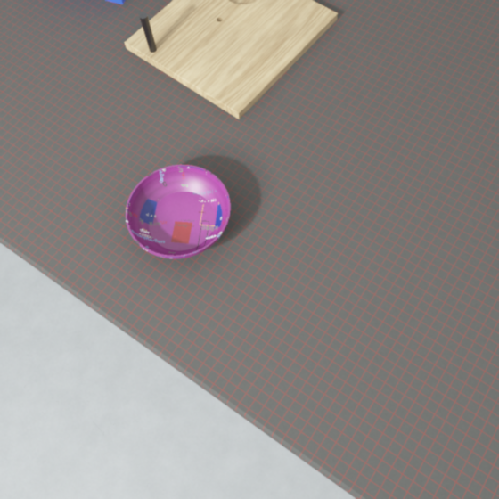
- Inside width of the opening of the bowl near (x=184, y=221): 3.5 in
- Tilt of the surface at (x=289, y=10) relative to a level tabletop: 0°
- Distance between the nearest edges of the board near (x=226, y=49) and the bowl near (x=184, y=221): 3.2 in
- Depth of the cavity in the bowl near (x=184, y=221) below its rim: 0.8 in
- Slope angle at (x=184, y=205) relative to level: 0°
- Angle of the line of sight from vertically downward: 25°
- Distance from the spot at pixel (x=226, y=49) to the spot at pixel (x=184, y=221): 7.9 in
